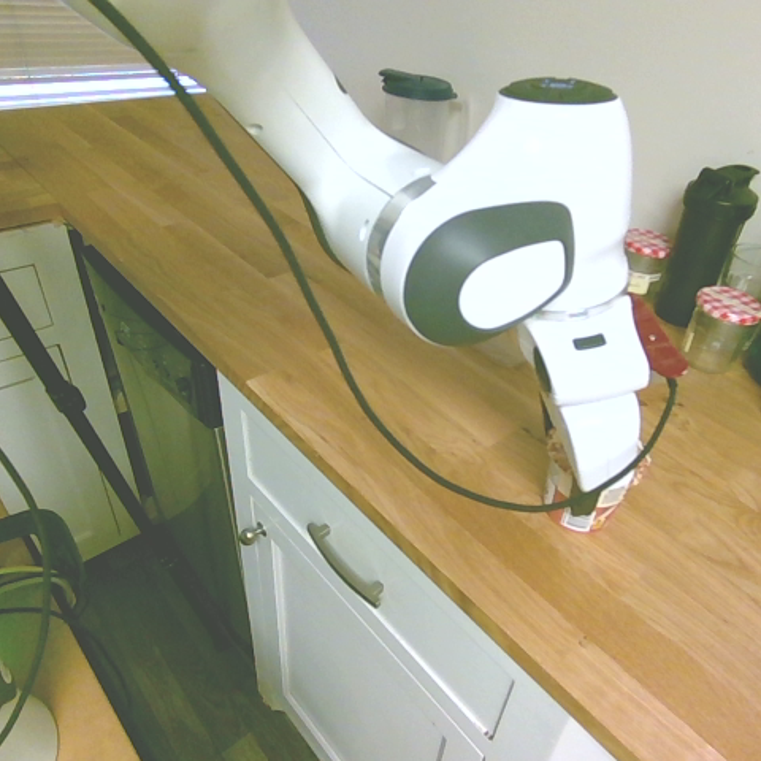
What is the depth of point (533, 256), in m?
0.343
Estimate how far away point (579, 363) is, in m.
0.402
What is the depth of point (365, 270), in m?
0.389
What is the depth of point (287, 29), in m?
0.330
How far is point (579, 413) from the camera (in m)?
0.409
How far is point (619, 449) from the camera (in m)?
0.417
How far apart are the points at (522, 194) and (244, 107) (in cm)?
16.1
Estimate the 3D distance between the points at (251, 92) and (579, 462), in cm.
30.1
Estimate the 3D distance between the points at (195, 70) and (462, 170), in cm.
14.3
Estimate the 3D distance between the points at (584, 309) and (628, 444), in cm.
9.4
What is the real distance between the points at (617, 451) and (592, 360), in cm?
6.5
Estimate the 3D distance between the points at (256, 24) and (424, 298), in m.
0.152
